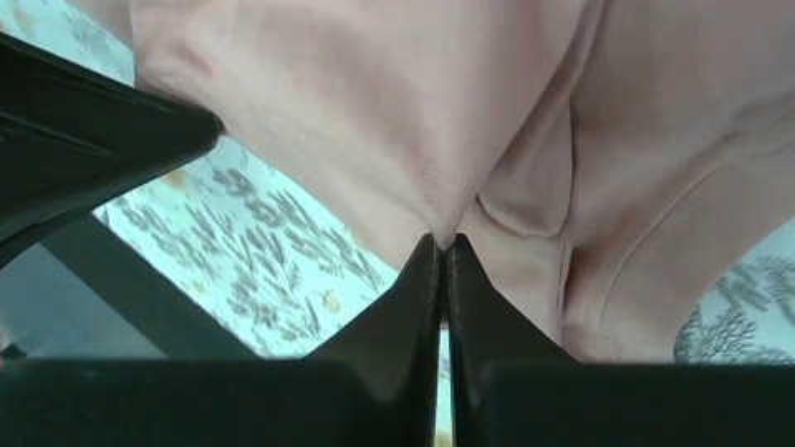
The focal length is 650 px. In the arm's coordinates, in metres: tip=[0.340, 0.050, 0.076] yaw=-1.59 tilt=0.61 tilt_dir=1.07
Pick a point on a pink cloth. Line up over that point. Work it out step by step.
Pink cloth: pixel (588, 15)
Going straight down, the gripper lands at: (531, 157)
Error right in the picture ≈ 0.005 m
Error up in the picture ≈ 0.037 m
Picture right, in the arm's axes = (cos(yaw), sin(yaw)) = (cos(-1.59), sin(-1.59)) = (-0.019, -1.000)
Picture up, in the arm's axes = (-sin(yaw), cos(yaw)) = (1.000, -0.019)
Move = error right · picture right + error up · picture up = 0.005 · (-0.019, -1.000) + 0.037 · (1.000, -0.019) = (0.037, -0.006) m
Goal = tip + move = (0.340, 0.050) + (0.037, -0.006) = (0.377, 0.044) m
Length of the move = √(0.037² + (-0.006)²) = 0.037 m
Lined up before the move (within 0.02 m)? 0.037 ≥ 0.02, so no
